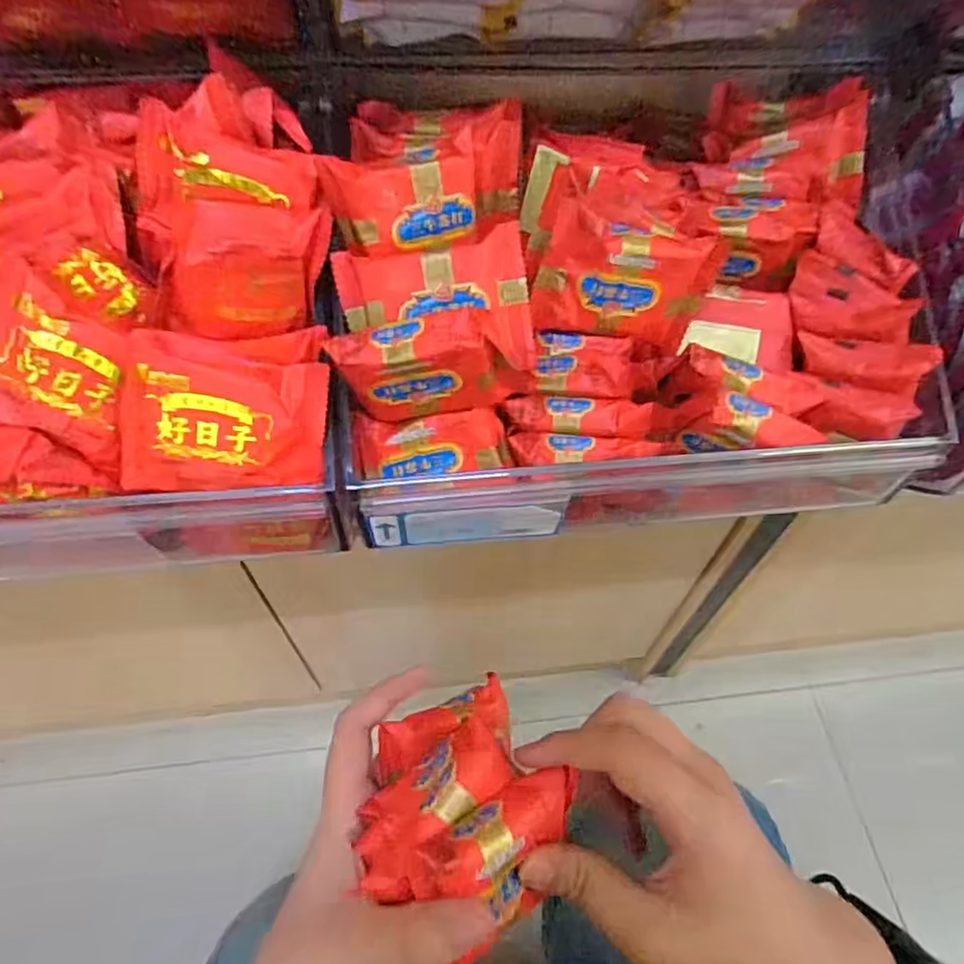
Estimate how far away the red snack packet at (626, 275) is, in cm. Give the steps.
Endpoints: (539, 259), (710, 290)
True size ≈ 8.0 cm
Size in the image = √((710 - 539)² + (290 - 259)²) = 174 px
Focal length ≈ 630 px
Distance = focal length × true size / size in the image = 630 × 8.0 / 174 = 29.0 cm
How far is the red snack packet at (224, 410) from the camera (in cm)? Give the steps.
Endpoints: (118, 410), (327, 410)
True size ≈ 8.8 cm
Size in the image = 327 - 118 = 209 px
Distance = focal length × true size / size in the image = 630 × 8.8 / 209 = 26.5 cm
